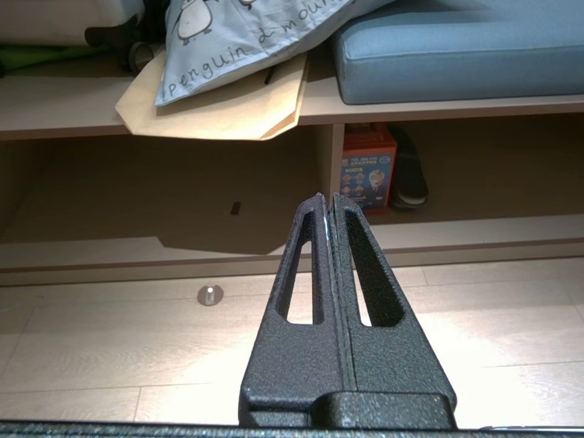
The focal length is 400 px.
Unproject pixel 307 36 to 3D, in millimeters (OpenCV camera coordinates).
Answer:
(24, -286, 626)

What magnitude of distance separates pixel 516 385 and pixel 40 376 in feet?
3.049

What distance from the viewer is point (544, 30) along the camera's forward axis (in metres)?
0.605

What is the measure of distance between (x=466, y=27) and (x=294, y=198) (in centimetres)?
51.9

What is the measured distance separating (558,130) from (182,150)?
1079 millimetres

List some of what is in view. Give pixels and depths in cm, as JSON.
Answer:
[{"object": "shoe shelf", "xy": [449, 227], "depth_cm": 91.1}]

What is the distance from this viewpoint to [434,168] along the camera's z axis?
1042 millimetres

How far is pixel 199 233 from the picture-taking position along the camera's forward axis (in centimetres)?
92.8

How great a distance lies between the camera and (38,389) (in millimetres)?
768

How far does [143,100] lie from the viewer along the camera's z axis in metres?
0.643

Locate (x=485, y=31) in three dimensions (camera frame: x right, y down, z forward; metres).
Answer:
(0.295, -0.286, 0.606)

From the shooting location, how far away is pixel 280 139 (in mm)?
1153

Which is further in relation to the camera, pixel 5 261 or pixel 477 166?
pixel 477 166

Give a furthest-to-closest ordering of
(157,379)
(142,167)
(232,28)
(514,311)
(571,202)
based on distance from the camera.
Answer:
1. (142,167)
2. (571,202)
3. (514,311)
4. (157,379)
5. (232,28)

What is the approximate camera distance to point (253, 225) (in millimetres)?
941

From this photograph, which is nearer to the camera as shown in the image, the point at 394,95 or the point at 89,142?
the point at 394,95

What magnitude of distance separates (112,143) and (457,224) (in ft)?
3.186

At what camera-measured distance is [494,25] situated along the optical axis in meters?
0.616
